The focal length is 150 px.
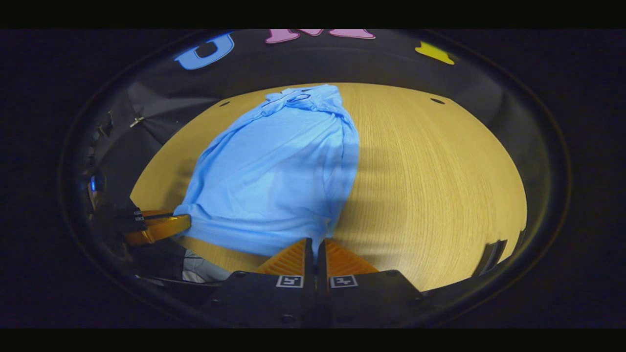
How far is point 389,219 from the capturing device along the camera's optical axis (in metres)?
0.157

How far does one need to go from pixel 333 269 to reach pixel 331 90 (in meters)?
0.506

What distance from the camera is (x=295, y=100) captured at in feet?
1.081

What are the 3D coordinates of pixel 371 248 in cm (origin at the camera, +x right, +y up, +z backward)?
(6.5, -7.6, -14.3)

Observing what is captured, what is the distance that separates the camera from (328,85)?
39.2 cm

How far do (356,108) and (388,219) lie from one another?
29.9cm

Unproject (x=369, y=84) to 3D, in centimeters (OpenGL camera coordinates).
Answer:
(23.3, 48.1, -41.4)

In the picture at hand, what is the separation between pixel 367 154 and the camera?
0.703ft

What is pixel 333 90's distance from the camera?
1.209 ft

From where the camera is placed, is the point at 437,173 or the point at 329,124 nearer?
the point at 437,173

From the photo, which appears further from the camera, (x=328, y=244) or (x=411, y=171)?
(x=411, y=171)

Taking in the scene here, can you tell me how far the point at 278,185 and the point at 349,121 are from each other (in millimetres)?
193

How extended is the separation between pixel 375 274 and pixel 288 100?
44.3 centimetres

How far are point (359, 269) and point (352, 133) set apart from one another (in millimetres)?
236

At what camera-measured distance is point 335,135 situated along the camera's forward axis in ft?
0.788

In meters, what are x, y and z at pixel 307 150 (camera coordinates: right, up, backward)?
(-0.010, 0.065, -0.226)

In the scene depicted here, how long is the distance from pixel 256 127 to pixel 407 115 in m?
0.373

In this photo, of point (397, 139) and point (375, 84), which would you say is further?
point (375, 84)

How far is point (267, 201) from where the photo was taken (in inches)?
7.28

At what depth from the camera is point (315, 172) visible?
201 millimetres

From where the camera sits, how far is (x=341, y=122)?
26.1cm

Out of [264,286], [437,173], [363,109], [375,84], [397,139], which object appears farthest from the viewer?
[375,84]

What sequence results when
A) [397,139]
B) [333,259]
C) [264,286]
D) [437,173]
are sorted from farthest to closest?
1. [397,139]
2. [437,173]
3. [333,259]
4. [264,286]
